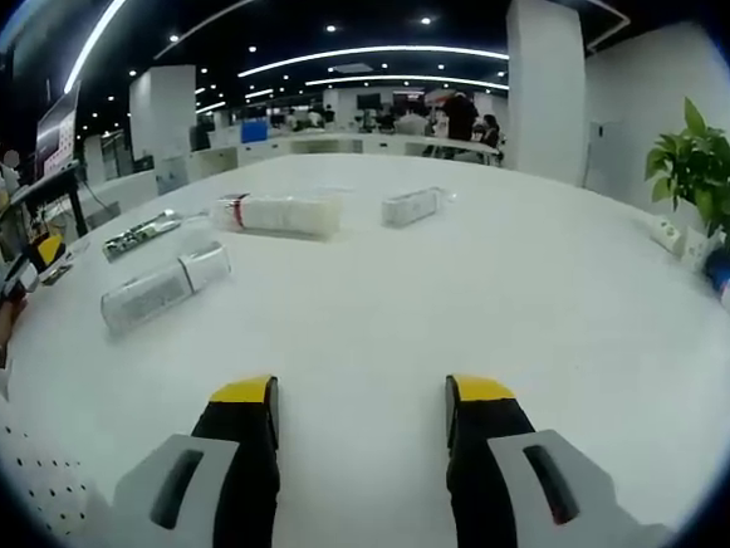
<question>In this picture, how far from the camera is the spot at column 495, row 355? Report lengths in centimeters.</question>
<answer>roughly 14.9 cm</answer>
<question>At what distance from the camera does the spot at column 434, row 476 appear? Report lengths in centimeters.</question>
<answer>roughly 8.9 cm</answer>
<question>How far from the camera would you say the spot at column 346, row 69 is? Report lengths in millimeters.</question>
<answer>roughly 4233 mm</answer>
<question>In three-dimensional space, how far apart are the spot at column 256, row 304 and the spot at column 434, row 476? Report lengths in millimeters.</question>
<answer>roughly 167 mm</answer>
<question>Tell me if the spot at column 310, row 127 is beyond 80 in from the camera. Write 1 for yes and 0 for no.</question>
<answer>1</answer>
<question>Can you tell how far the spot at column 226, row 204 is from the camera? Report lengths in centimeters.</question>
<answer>roughly 30.1 cm</answer>
